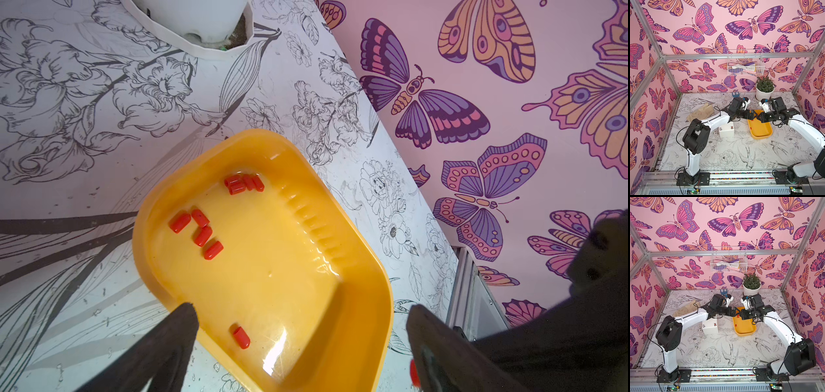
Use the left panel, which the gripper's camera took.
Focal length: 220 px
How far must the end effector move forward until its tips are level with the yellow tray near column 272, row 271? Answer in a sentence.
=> It's 4.6 in.
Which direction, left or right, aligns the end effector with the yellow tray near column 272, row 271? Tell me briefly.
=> left
